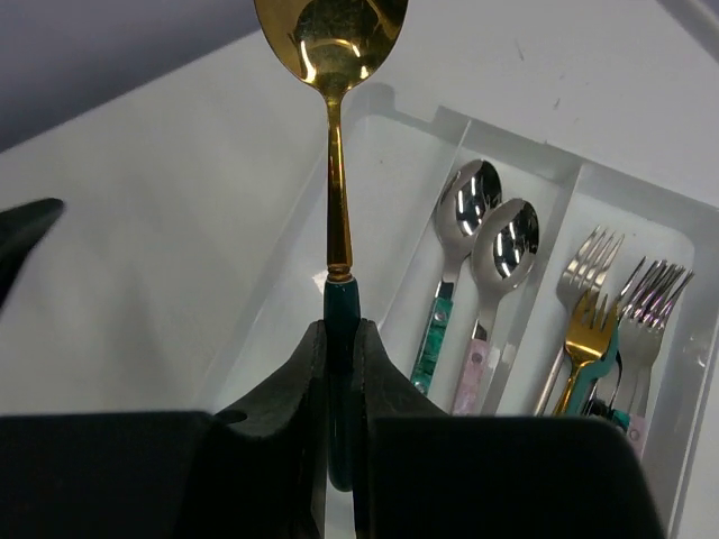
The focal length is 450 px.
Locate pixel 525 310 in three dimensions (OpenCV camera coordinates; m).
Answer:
(0.106, 0.025, 0.288)

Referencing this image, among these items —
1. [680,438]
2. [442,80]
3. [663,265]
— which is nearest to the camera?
[680,438]

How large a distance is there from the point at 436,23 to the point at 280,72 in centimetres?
13.4

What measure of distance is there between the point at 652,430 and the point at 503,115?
9.36 inches

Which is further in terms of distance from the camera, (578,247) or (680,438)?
(578,247)

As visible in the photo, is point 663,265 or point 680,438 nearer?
point 680,438

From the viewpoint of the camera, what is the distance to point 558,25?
360mm

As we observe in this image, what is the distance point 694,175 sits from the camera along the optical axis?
326 mm

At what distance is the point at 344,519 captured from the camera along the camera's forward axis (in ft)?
0.226

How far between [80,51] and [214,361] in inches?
9.91

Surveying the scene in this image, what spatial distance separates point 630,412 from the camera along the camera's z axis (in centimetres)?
26.9

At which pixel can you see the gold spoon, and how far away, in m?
(331, 39), 0.118 m

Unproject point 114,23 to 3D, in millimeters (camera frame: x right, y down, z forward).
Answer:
(-181, -183, 321)

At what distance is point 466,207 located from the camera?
0.944 feet

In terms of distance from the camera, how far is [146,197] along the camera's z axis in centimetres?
31.4

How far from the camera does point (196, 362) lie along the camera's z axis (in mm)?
286

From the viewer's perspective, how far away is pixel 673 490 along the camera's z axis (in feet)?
0.822

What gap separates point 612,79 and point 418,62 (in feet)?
0.507
